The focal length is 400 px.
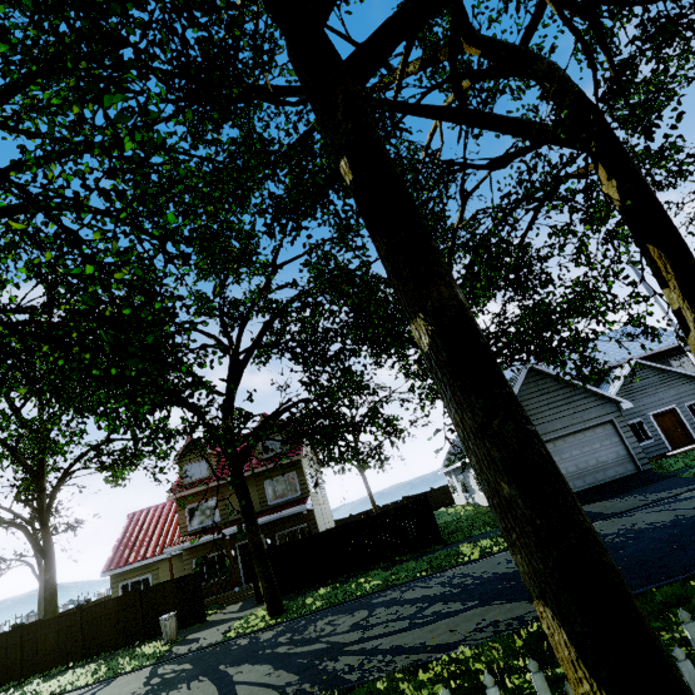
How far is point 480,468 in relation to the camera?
2222 mm

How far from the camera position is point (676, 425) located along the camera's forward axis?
23570 millimetres

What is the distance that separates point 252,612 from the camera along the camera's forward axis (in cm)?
1572

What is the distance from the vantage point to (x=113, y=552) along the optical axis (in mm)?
24616

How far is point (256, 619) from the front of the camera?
48.3 ft

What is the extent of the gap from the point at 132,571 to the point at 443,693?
1064 inches

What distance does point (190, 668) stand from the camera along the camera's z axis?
11.3 metres

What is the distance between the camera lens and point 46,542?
2204 centimetres

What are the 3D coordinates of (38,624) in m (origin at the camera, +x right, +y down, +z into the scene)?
(-14.17, 12.66, 18.00)

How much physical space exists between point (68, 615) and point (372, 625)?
1655 cm

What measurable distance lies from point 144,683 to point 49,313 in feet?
35.2

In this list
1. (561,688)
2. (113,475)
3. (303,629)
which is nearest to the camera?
(561,688)

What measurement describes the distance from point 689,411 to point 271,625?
25272 millimetres

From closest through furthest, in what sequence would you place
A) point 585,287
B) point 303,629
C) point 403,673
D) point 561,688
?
point 561,688, point 403,673, point 303,629, point 585,287

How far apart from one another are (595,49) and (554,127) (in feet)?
34.3

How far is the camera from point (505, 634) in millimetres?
7009

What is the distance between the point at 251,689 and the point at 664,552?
9148 mm

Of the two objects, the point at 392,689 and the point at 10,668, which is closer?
the point at 392,689

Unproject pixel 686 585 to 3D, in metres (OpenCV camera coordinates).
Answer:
(5.62, 3.95, 6.77)

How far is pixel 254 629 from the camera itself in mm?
13697

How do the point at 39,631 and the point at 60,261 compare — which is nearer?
the point at 60,261

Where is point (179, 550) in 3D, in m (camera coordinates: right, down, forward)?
(-9.40, 11.32, 22.14)
